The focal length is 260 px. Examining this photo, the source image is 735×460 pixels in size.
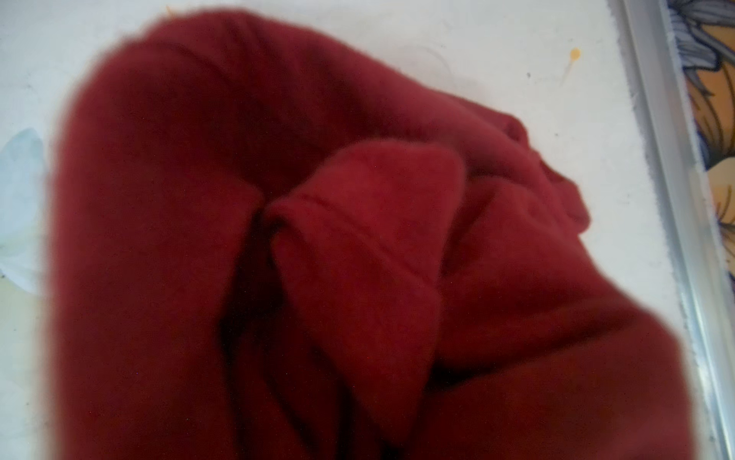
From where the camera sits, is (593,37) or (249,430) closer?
(249,430)

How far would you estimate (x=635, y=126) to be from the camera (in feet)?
0.382

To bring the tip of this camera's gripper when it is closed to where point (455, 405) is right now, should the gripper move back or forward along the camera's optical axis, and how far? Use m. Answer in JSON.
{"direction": "back", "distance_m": 0.043}

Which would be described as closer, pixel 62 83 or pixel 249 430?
pixel 249 430

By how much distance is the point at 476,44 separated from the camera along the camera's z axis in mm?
118

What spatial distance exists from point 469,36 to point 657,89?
0.087 metres

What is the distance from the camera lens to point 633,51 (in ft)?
0.381

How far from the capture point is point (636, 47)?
116 mm

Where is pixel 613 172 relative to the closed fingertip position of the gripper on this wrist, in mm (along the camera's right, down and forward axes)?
(117, -81, 23)

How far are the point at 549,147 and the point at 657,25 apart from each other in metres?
0.066

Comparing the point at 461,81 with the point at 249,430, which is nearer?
the point at 249,430

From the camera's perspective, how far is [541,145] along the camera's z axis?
0.389 feet

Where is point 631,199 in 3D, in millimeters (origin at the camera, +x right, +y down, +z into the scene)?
(124, -19, 118)

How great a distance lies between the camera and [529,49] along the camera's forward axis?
0.385 feet

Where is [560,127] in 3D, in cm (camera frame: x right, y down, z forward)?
(9.2, -5.0, 11.8)

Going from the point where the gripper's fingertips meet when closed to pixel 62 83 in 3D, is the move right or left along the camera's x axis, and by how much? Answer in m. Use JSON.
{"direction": "left", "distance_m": 0.149}

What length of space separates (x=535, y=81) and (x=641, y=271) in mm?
96

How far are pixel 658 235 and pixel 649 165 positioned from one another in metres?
0.030

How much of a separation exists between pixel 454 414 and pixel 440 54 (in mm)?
133

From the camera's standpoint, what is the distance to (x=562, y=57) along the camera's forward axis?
117 millimetres

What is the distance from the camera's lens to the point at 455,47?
11.9cm

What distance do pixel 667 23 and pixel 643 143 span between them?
0.159 ft

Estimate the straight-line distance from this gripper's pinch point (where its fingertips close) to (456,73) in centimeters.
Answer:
13.4

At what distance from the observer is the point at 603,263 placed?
11.9cm

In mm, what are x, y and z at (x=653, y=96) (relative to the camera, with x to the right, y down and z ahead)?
(132, -62, 116)
